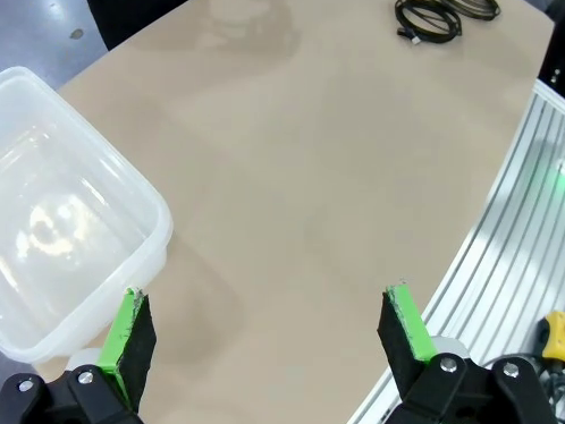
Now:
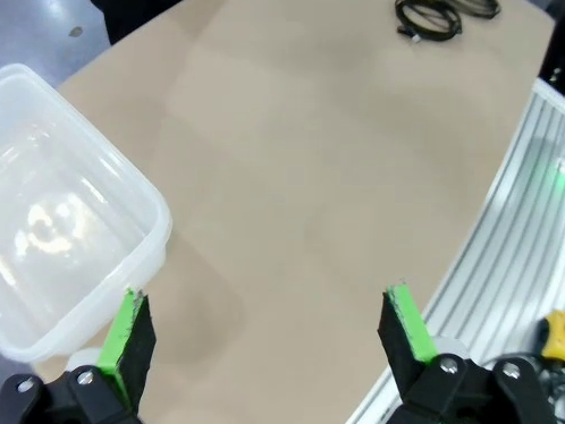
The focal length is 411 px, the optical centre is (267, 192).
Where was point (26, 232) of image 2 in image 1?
[27, 234]
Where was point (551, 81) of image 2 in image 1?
[552, 82]
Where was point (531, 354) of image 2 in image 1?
[531, 354]
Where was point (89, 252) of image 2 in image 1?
[90, 253]
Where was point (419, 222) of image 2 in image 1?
[419, 224]
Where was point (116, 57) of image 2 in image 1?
[116, 60]
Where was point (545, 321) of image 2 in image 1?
[545, 322]
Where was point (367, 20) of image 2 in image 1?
[367, 22]
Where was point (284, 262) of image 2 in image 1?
[284, 263]
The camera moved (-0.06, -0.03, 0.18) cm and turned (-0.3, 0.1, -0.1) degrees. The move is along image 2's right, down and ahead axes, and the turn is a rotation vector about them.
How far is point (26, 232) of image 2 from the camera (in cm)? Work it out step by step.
Same point in image 1: (27, 234)
Lens distortion: too large to triangulate
Depth ≈ 43.8 cm
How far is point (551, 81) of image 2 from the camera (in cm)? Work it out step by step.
Same point in image 1: (552, 82)
Lens distortion: too large to triangulate
Depth ≈ 168.9 cm
